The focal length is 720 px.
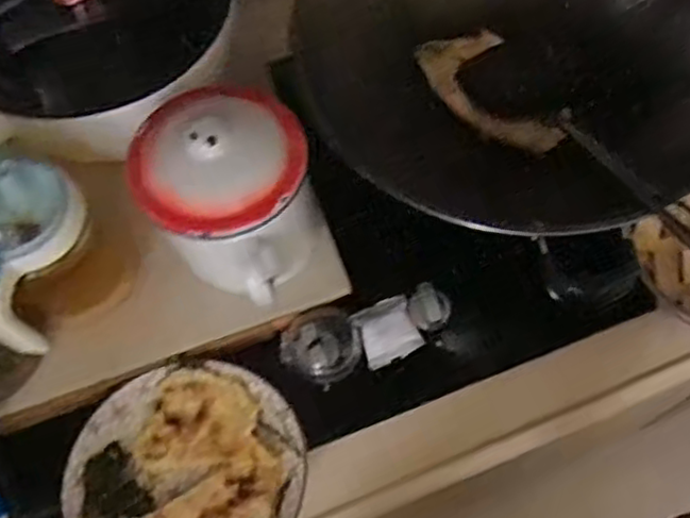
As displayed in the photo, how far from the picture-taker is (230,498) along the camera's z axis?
0.571 meters

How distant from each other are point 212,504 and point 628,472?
1.114m

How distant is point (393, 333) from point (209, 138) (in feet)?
0.760

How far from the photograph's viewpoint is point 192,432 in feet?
1.965

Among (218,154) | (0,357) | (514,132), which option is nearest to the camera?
(218,154)

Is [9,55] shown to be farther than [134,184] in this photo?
Yes

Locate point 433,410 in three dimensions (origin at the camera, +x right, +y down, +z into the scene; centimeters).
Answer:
(15.6, 26.5, 124.1)

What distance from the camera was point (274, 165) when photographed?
520 millimetres

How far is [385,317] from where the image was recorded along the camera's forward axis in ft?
2.043

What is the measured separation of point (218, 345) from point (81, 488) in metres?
0.145

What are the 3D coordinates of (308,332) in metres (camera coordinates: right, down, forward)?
(-0.029, 0.062, 0.610)

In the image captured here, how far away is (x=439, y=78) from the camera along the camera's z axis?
647 millimetres

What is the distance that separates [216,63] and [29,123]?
5.77 inches

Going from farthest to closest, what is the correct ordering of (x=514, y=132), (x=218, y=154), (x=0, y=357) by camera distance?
(x=514, y=132) > (x=0, y=357) > (x=218, y=154)

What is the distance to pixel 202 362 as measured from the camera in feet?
1.975

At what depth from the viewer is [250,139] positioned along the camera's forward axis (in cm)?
51.1

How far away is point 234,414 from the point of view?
598 mm

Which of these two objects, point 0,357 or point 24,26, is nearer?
point 0,357

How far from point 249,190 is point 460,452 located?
862mm

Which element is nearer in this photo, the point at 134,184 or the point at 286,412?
the point at 134,184

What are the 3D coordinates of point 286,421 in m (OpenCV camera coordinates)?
(-0.045, 0.131, 0.582)

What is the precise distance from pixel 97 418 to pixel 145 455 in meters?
0.048

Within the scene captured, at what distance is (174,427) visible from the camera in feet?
1.966
